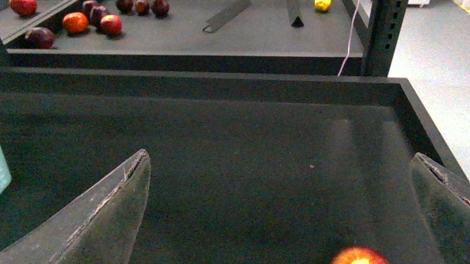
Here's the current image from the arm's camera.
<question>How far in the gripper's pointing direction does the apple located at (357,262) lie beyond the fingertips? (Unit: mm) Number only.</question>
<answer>166</answer>
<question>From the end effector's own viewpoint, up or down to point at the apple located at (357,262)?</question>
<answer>down</answer>
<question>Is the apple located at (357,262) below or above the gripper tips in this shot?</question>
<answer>below</answer>
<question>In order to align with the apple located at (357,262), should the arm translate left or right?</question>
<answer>right</answer>
